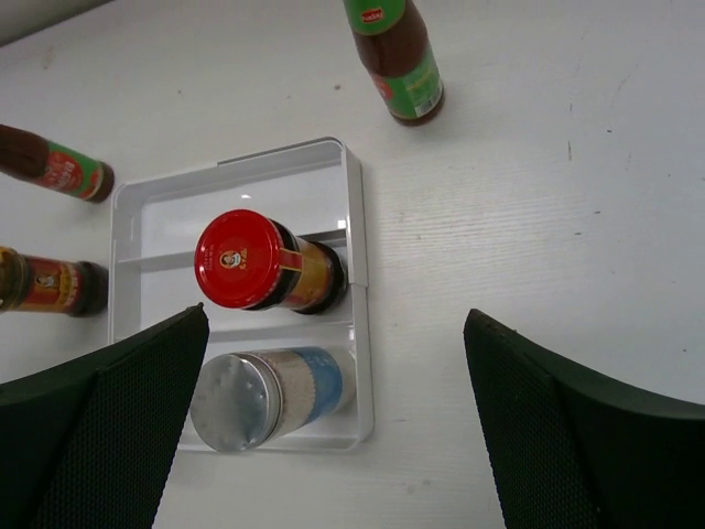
You're trying to reach the red-lidded jar at pixel [253, 265]. Move left or right?
=> Left.
distance gripper fingertips→the tray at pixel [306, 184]?
=> 29.6 cm.
How deep is the red-lidded jar at pixel [253, 265] relative to the fingertips, in the gripper's pointing direction?
=> 9.5 cm.
